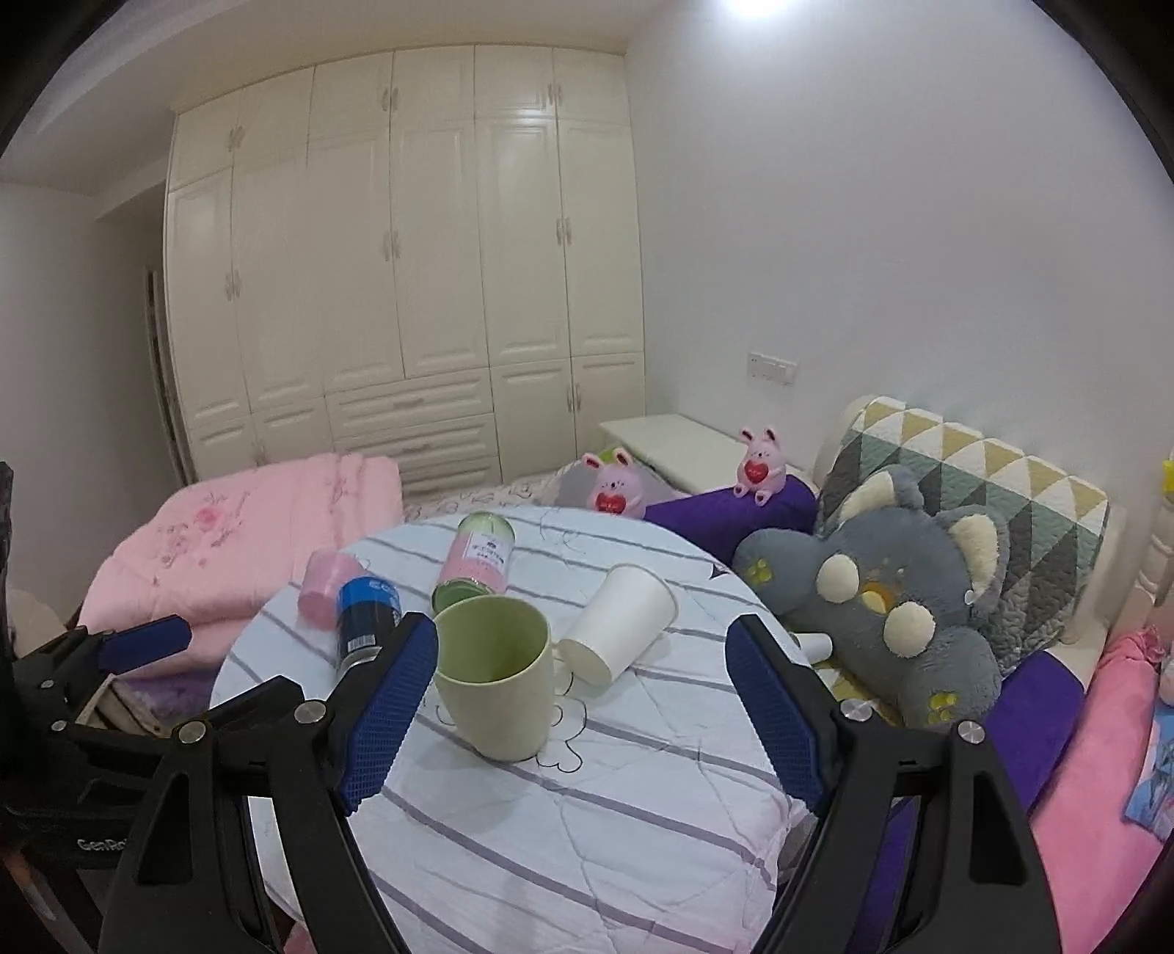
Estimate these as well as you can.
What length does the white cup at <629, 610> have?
Around 101 millimeters.
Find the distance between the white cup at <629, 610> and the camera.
Around 342 millimeters.
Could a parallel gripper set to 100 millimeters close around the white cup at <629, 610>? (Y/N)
Y.
